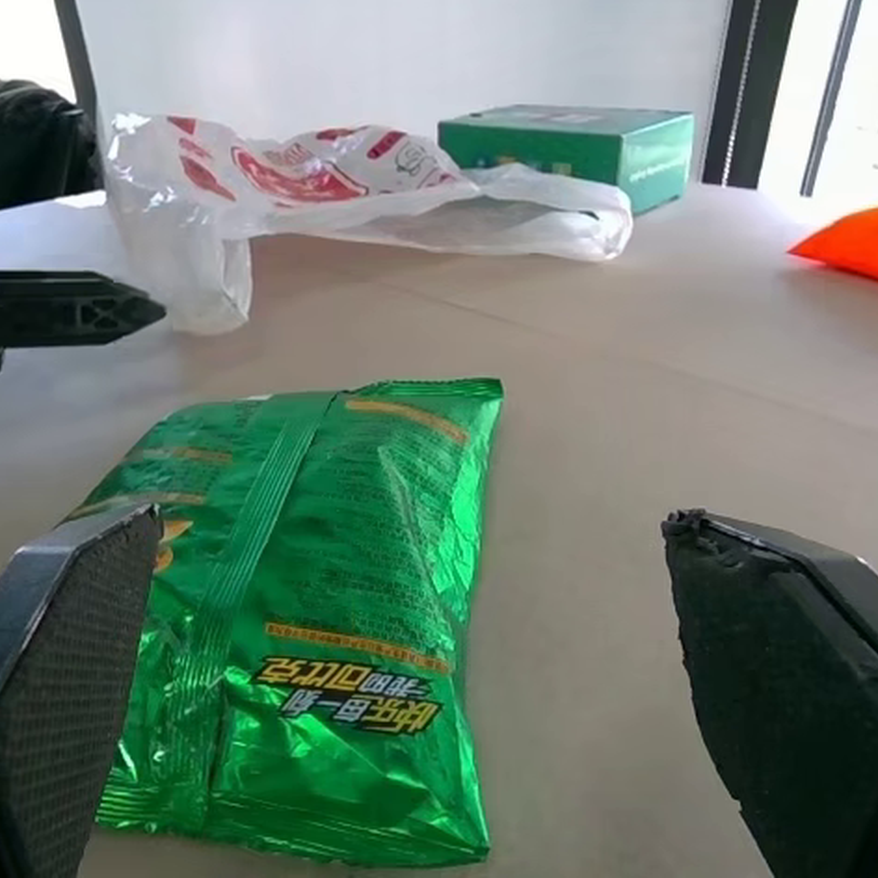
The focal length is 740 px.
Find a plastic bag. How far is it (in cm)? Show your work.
Location: (196, 190)
Edges: (117, 221), (624, 245)
Size in the image = √((624 - 117)² + (245 - 221)²) = 508 px
Actual size ≈ 31.9 cm
Depth = focal length · actual size / size in the image = 740 · 31.9 / 508 = 46.5 cm
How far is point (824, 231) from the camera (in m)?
0.447
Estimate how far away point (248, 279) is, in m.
0.426
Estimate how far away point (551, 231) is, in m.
0.486
